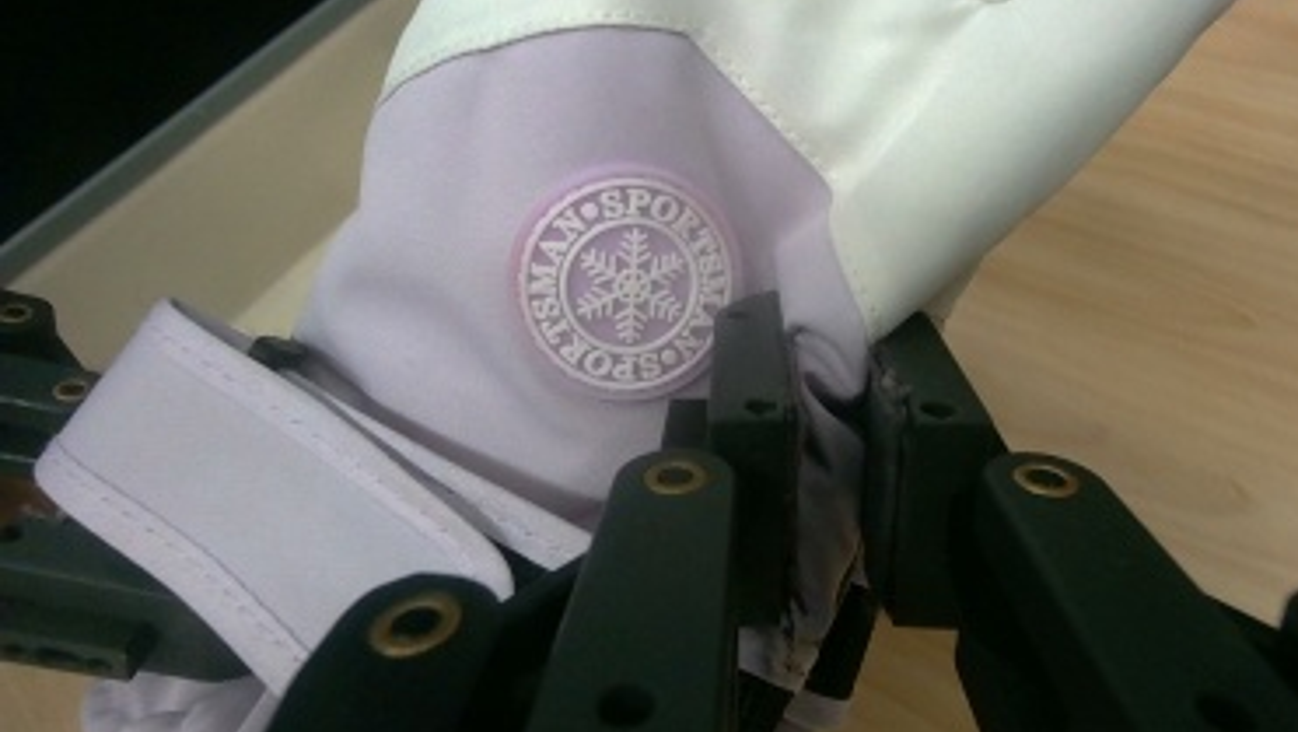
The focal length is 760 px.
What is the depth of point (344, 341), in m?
0.10
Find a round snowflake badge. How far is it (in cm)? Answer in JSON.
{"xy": [624, 257], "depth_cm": 9.5}
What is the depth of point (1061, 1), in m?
0.09
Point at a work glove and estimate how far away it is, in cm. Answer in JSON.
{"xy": [729, 103], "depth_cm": 9.7}
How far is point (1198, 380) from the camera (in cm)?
24.9
